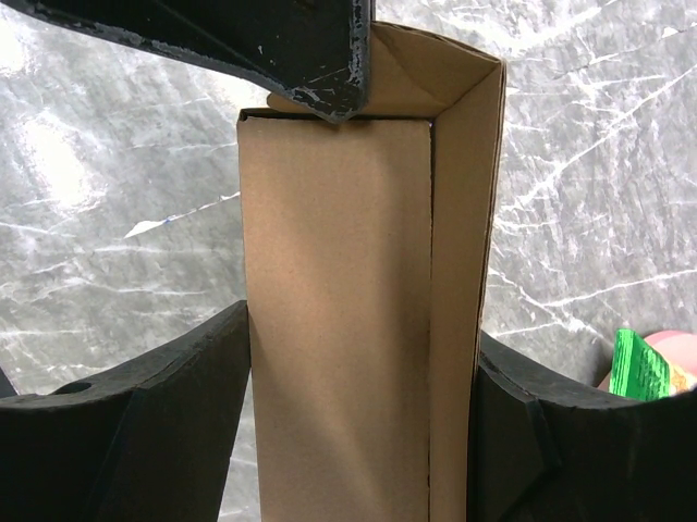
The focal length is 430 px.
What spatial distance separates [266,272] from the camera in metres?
0.137

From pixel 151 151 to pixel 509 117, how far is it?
0.281m

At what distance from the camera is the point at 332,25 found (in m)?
0.084

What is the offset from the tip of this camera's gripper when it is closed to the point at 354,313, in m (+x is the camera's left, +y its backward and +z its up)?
(-0.005, 0.010, 0.001)

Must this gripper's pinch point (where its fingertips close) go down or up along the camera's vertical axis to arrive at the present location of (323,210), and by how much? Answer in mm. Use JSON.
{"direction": "up", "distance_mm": 34}

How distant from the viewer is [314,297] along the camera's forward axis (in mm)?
138

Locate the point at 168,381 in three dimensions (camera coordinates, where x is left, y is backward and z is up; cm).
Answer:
(3.6, -8.2, -2.4)

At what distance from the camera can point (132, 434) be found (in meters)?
0.070

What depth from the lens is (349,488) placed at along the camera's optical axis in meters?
0.149

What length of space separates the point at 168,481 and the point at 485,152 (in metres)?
0.092

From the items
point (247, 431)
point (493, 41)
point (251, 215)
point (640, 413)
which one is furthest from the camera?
point (493, 41)

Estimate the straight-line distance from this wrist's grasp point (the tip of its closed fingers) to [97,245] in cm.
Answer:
21.2

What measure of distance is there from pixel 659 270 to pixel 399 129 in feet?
1.443

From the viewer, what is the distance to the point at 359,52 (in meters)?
0.091

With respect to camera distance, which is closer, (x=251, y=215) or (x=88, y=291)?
(x=251, y=215)

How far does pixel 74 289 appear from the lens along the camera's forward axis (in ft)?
0.913

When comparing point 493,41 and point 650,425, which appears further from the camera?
point 493,41

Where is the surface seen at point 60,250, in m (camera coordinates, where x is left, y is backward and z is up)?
(0.191, -0.273, 0.005)

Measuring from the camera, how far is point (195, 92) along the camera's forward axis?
28.5 centimetres

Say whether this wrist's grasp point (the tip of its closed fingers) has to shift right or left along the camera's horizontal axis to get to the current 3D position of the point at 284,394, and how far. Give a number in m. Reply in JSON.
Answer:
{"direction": "left", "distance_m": 0.019}

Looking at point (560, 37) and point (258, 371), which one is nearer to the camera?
point (258, 371)

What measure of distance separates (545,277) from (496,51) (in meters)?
0.204

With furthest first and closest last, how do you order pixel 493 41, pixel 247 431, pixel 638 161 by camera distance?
1. pixel 638 161
2. pixel 493 41
3. pixel 247 431

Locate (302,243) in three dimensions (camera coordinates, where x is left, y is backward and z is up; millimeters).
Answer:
(17, -135, 5)

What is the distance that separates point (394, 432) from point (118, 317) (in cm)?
22.7

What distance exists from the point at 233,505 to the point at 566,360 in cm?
32.9

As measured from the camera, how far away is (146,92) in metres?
0.276
